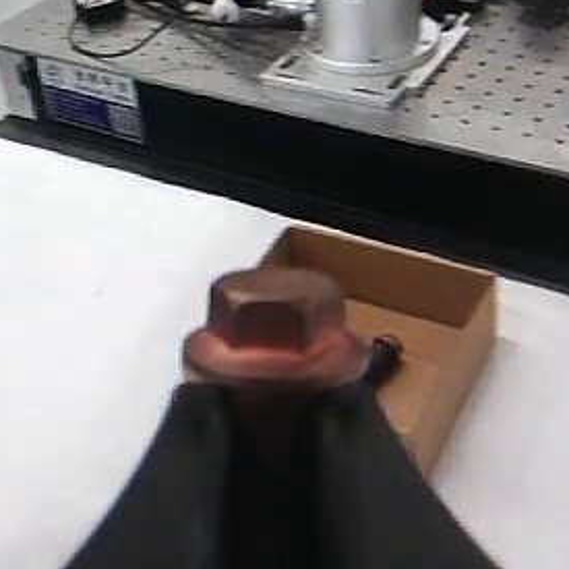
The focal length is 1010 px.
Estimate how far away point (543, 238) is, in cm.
73.4
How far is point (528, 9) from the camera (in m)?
0.919
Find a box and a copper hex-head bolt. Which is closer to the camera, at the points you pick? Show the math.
Box: at (425, 301), depth ≈ 66.4 cm
Copper hex-head bolt: at (278, 327), depth ≈ 10.3 cm
Depths: 10.3 < 66.4
Closer: copper hex-head bolt
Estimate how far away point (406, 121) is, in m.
0.780
